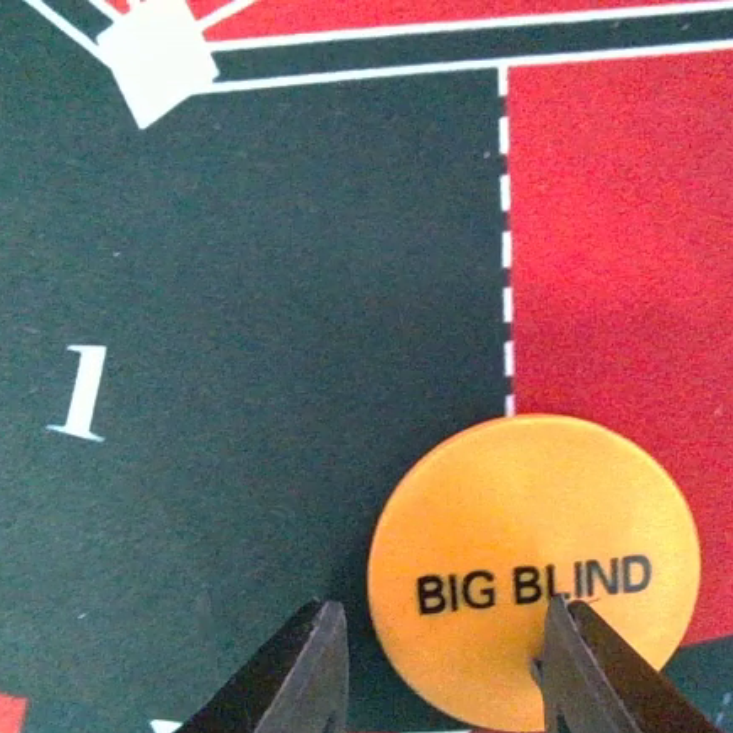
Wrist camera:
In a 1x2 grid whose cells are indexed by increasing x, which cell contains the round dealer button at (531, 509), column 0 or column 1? column 1
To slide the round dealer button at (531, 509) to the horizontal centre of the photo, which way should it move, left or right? left
